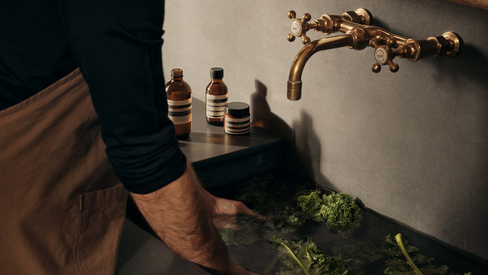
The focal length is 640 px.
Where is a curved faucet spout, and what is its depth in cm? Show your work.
Position in the image: (307, 55)
Edge pixels: (286, 96), (347, 34)
Size in the image = √((347 - 286)² + (96 - 34)²) = 87 px
Physical size ≈ 14.5 cm
Depth = focal length × physical size / size in the image = 640 × 14.5 / 87 = 106.7 cm
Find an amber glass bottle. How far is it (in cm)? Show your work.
Position in the image: (179, 103)
Edge pixels: (175, 69), (183, 137)
Size in the image = √((183 - 175)² + (137 - 69)²) = 68 px
Physical size ≈ 15.4 cm
Depth = focal length × physical size / size in the image = 640 × 15.4 / 68 = 144.9 cm
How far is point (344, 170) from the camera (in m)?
1.345
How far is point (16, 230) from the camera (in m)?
0.930
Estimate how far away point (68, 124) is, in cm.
95.0
